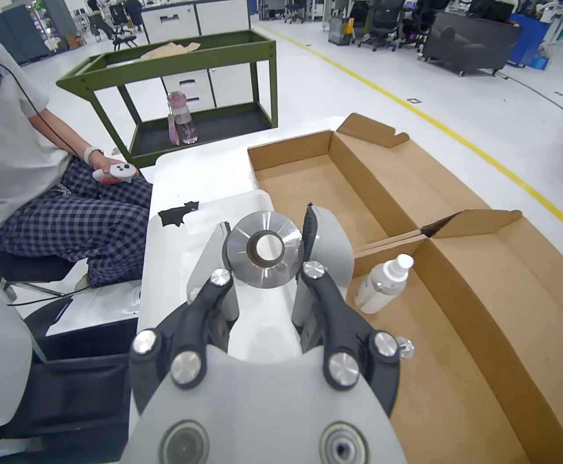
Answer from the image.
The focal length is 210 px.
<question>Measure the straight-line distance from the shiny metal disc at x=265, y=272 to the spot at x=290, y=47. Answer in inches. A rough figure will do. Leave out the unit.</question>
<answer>191</answer>
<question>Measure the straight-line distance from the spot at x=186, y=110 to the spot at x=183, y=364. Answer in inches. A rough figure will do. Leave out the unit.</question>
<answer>43</answer>
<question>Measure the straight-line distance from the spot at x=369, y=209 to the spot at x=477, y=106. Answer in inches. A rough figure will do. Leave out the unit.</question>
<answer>110</answer>
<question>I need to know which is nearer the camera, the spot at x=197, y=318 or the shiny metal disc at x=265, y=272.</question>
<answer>spot at x=197, y=318</answer>
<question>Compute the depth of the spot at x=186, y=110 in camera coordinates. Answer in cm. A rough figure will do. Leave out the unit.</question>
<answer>93</answer>
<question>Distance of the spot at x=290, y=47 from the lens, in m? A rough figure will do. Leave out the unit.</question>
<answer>3.71</answer>
